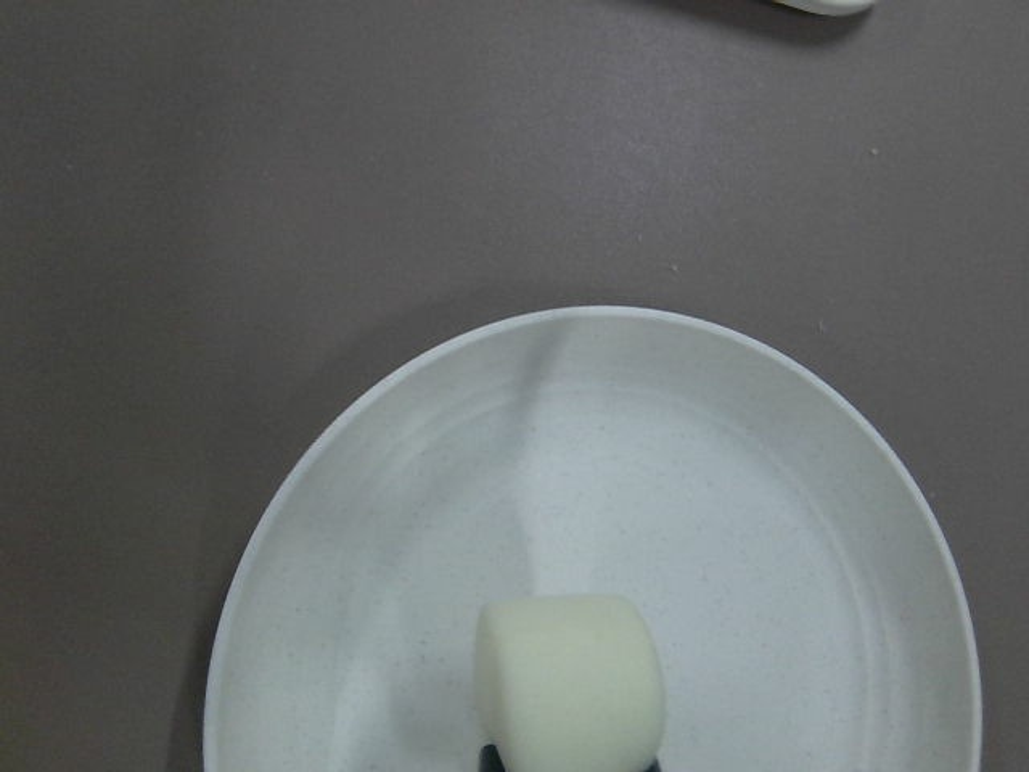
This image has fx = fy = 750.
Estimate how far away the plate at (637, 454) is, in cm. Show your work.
True size ~ 18.5 cm
Opposite edges: (251, 539), (942, 539)
Apparent size = 942 - 251 = 691 px
Distance from the camera = focal length * true size / apparent size = 750 * 18.5 / 691 = 20.1 cm
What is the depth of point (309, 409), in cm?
20.8
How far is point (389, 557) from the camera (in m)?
0.198
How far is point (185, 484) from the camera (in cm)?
19.8
